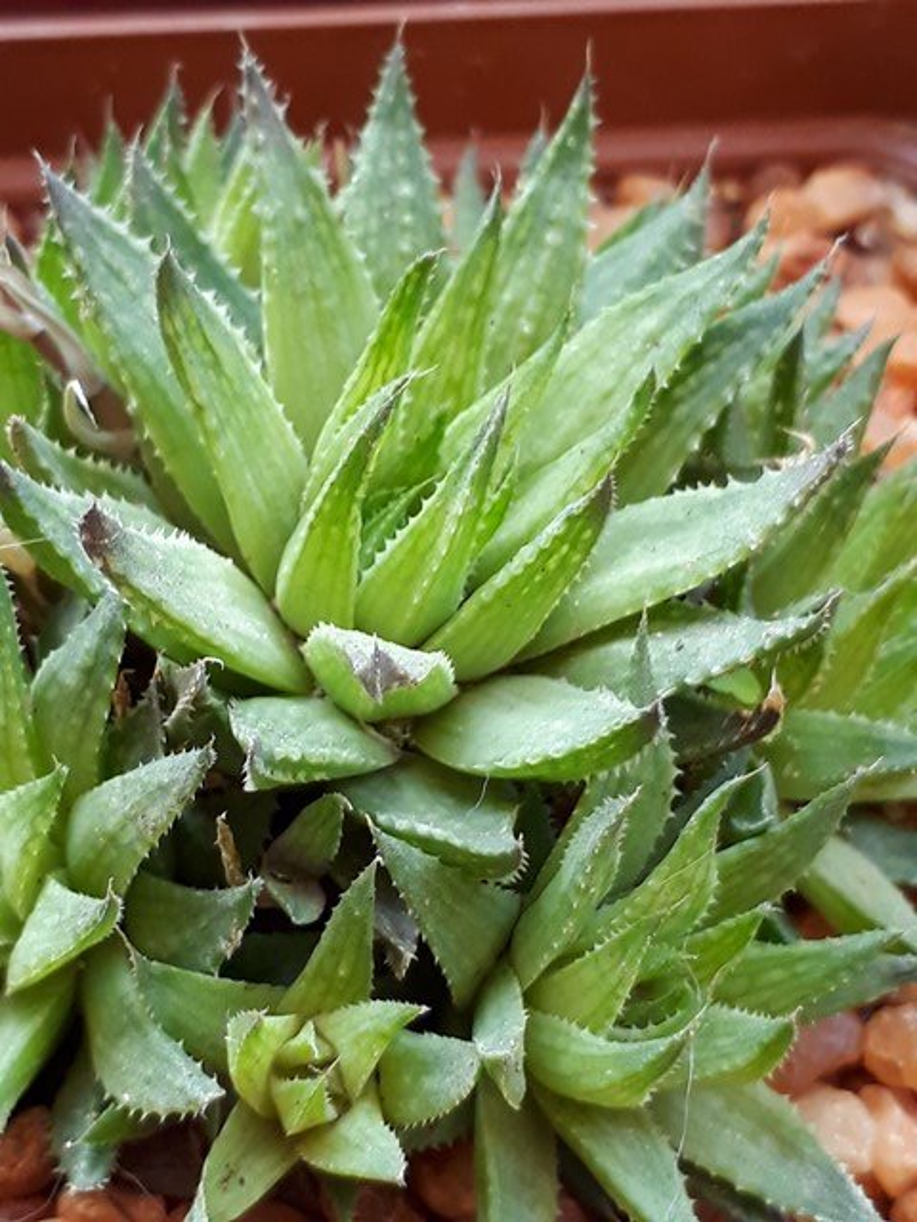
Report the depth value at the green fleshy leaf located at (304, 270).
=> Approximately 18.7cm.
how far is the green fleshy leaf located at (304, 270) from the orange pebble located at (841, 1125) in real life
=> About 8.4cm apart.
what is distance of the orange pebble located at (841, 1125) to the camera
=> It's 19.4cm away.
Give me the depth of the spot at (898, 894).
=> Around 19.7cm.
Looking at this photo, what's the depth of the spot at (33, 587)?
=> Somewhere near 19.2cm.
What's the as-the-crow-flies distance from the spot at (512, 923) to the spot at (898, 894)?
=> Estimated: 4.0cm.
